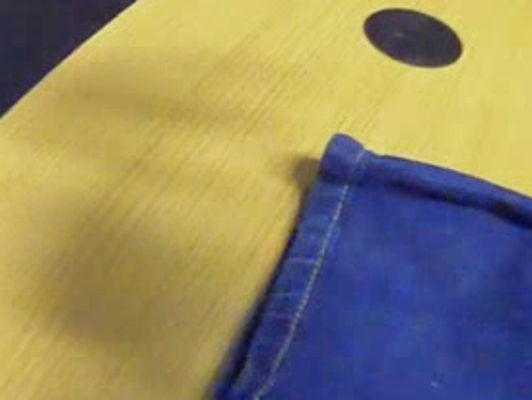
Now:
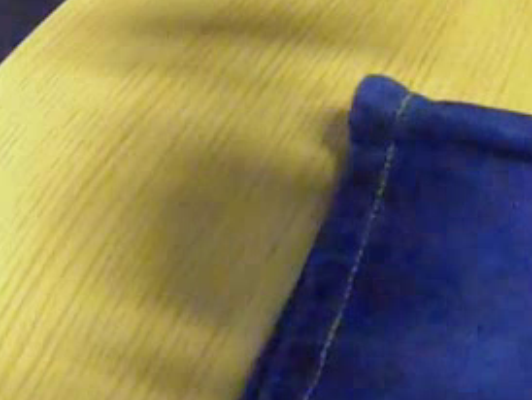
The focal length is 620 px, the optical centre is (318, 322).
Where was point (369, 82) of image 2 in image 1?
[336, 138]
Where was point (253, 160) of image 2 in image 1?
[234, 189]
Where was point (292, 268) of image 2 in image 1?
[261, 270]
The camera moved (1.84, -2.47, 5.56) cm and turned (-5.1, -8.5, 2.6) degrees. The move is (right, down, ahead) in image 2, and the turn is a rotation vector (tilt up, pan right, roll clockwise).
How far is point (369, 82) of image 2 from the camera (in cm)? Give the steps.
In image 1: (336, 138)
Lens distortion: too large to triangulate
Estimated depth: about 17.6 cm
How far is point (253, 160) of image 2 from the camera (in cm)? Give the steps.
In image 1: (234, 189)
Lens distortion: too large to triangulate
Estimated depth: about 17.9 cm
